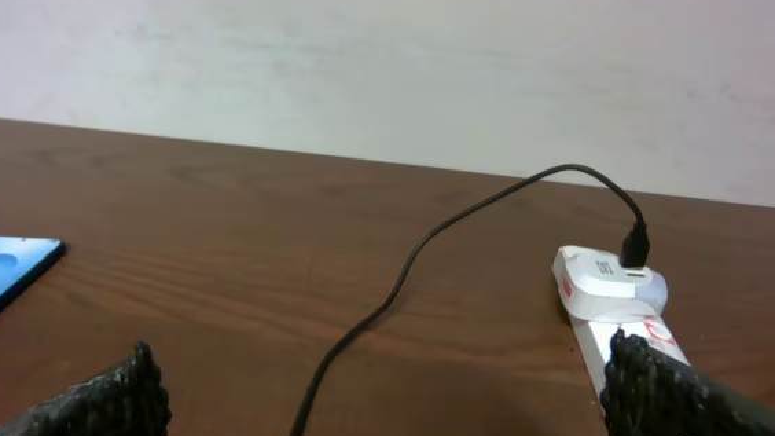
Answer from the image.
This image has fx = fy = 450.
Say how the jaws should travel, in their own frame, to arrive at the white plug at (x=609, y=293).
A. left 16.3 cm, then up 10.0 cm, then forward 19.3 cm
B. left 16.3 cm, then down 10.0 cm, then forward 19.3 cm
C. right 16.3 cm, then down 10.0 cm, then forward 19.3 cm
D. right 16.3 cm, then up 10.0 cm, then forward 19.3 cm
C.

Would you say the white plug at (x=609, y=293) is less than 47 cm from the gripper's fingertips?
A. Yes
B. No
A.

